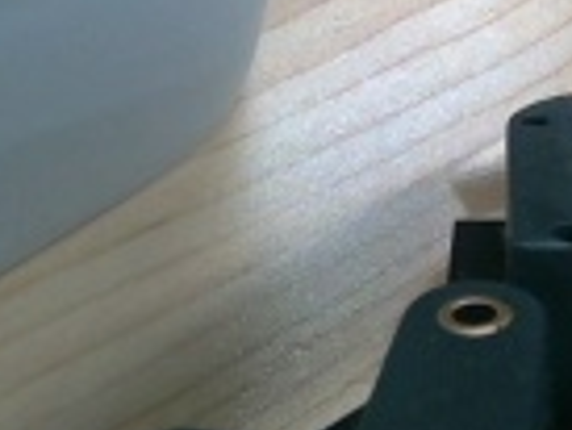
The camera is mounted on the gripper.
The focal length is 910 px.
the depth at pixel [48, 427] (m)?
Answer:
Its depth is about 0.144 m.
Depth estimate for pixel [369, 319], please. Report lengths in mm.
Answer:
Looks like 154 mm.
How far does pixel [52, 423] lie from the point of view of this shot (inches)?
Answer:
About 5.7 in from the camera.
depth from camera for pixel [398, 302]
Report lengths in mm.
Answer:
The camera is 156 mm from pixel [398, 302].
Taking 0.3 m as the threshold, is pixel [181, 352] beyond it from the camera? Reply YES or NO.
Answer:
NO.
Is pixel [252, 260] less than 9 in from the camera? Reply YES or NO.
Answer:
YES.
